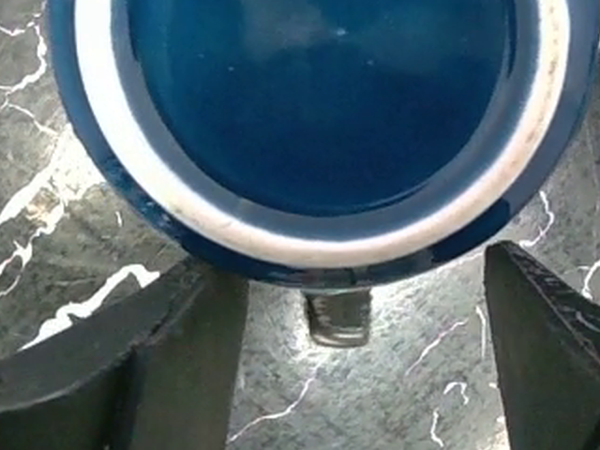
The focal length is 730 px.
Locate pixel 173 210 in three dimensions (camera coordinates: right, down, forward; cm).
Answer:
(-2.0, -0.2, 12.2)

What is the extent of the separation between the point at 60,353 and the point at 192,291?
0.025m

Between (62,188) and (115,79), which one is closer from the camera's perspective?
(115,79)

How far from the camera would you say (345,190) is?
12.2 cm

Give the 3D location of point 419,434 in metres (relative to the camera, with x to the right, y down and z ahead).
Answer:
(0.036, 0.063, 0.223)

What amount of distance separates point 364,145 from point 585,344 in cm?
4.9

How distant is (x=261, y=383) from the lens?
221 mm

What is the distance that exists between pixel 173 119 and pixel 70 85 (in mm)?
17

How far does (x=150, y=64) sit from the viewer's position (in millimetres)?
117

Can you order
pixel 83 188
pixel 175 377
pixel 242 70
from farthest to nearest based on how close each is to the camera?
pixel 83 188
pixel 242 70
pixel 175 377

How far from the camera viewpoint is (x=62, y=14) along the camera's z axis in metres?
0.113

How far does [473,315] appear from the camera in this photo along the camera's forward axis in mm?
208

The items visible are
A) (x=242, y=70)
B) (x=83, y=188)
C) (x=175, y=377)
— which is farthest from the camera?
(x=83, y=188)

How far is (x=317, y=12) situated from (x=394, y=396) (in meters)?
0.137

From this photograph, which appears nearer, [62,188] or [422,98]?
[422,98]

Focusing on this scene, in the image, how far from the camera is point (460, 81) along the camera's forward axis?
116 millimetres

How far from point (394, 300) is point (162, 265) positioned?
6.6 cm

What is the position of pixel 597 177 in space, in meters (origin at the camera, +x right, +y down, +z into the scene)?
(0.081, -0.013, 0.191)

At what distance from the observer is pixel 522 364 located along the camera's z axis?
0.380 feet

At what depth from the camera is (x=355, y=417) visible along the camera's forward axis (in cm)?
22.3

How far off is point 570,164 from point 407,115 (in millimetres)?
90

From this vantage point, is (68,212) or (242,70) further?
(68,212)

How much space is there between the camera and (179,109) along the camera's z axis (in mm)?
120
